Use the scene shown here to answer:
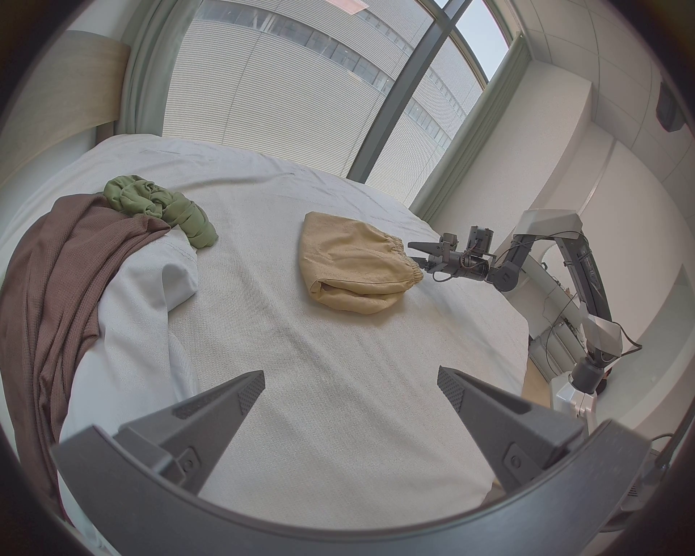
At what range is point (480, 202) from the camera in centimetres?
159.5

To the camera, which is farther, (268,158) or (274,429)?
(268,158)

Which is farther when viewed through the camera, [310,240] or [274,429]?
[310,240]

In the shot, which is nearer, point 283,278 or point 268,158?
point 283,278

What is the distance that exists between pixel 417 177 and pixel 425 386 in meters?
1.843

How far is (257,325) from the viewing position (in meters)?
0.207

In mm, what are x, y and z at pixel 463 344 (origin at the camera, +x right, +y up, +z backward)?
(256, -147, -363)

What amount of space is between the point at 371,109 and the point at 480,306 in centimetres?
145.9

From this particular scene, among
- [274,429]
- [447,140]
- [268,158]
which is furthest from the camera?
[447,140]

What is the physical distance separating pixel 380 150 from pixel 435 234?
756mm

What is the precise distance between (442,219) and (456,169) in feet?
1.847

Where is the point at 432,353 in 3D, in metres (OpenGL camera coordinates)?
(0.151, -0.134, -0.304)

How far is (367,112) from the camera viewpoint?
3.567ft

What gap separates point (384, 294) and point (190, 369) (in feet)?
0.962

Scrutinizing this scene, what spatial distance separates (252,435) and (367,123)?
65.80 inches

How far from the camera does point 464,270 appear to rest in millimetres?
394

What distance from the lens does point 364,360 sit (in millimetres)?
239

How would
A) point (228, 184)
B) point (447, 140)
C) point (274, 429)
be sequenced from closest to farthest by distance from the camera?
point (274, 429)
point (228, 184)
point (447, 140)

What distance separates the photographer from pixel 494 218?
1525 millimetres

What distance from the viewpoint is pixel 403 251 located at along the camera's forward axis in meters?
0.420

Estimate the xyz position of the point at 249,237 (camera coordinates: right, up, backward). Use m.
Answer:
(-0.177, 0.074, -0.313)

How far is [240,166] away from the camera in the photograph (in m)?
0.555

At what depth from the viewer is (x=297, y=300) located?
26.3cm
